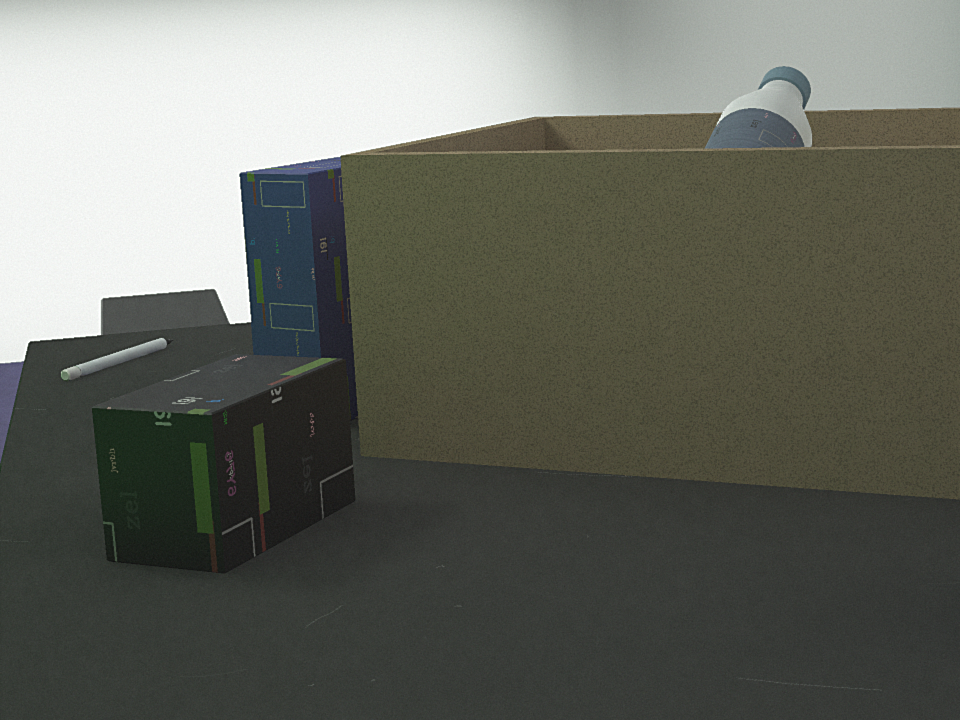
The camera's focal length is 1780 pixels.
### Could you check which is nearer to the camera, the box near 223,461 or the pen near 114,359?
The box.

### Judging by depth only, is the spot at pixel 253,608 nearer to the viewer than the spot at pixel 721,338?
Yes.

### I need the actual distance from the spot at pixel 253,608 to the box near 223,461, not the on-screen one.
About 7.7 centimetres.

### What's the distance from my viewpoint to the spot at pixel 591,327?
About 93.0 centimetres.

